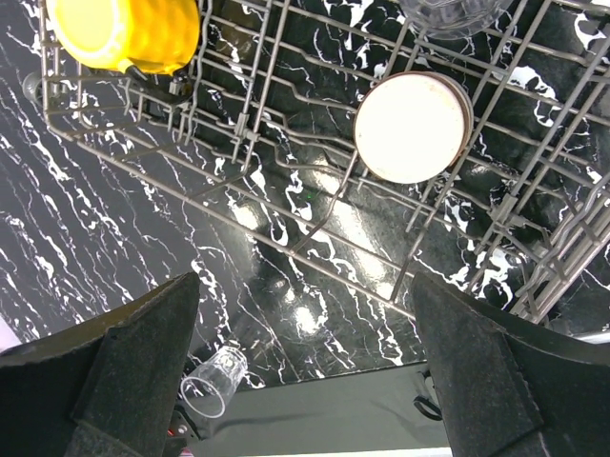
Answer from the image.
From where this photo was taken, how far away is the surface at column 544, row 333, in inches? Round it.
3 inches
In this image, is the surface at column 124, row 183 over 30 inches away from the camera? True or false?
False
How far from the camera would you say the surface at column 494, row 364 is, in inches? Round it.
3 inches
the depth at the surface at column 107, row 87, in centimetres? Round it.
42 centimetres
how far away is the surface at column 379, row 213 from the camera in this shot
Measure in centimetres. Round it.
36 centimetres
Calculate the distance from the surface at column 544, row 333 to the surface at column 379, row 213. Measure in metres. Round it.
0.28 metres
